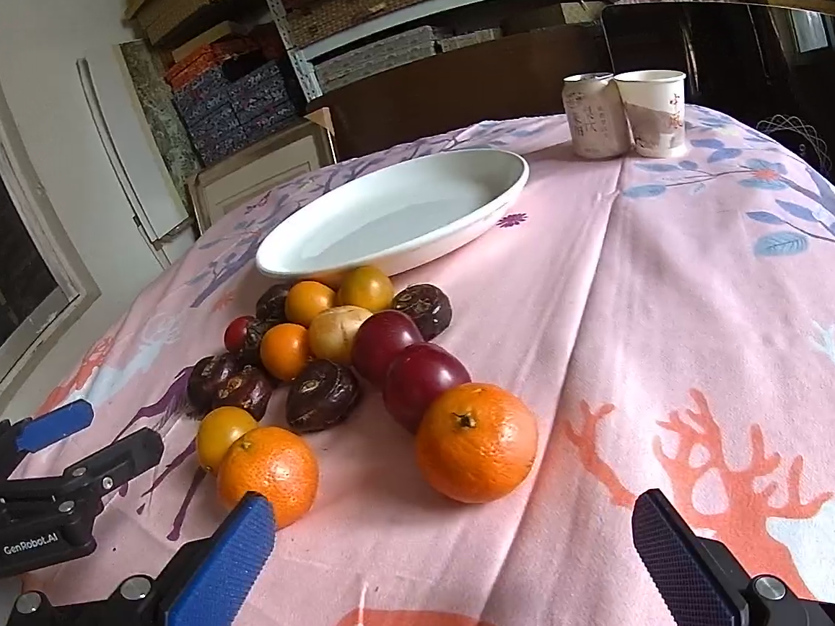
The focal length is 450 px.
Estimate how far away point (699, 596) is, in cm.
6.9
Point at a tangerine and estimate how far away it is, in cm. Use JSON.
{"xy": [478, 439], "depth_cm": 14.7}
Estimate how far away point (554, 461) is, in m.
0.166
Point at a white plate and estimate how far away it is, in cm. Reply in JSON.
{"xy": [398, 218], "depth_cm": 41.0}
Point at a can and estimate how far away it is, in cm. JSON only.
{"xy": [594, 107], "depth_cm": 37.4}
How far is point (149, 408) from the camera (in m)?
0.306
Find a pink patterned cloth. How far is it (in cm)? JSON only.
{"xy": [706, 329], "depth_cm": 19.1}
